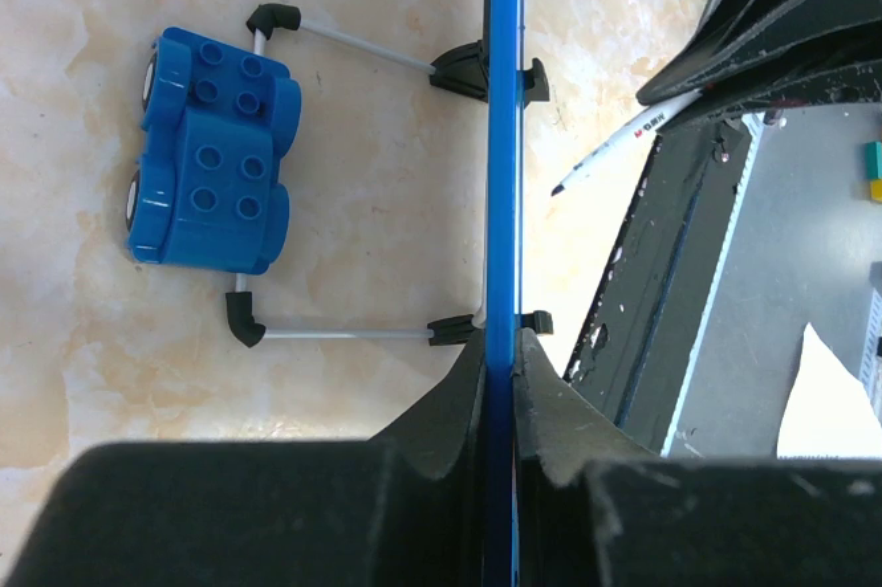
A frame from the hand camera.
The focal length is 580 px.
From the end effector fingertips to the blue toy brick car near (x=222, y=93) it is 6.6 inches.
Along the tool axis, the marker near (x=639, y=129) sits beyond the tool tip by 5.1 inches.
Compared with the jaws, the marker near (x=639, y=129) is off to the right.
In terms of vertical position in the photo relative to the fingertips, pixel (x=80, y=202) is further up.
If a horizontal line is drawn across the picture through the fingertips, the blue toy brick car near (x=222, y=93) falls above it.
